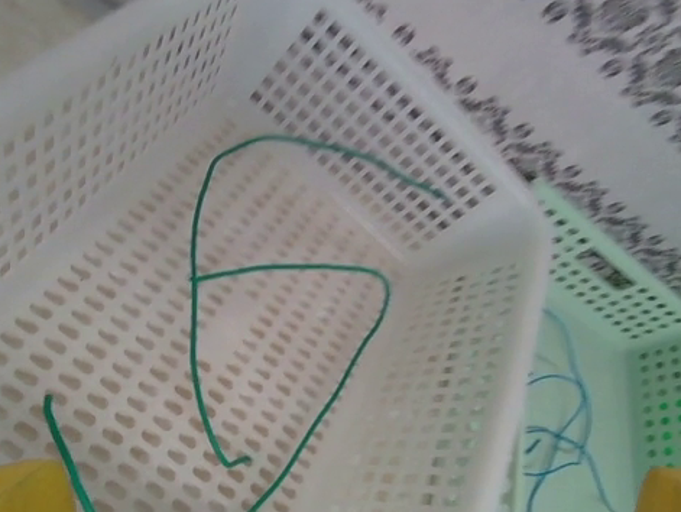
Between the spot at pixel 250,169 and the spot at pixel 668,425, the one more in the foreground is the spot at pixel 250,169.
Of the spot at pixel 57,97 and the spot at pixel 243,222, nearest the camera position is the spot at pixel 57,97.
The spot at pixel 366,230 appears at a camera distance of 43 cm.
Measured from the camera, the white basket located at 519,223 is 39 cm away.
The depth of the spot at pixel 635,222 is 49 cm.
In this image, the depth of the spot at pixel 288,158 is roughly 40 cm.
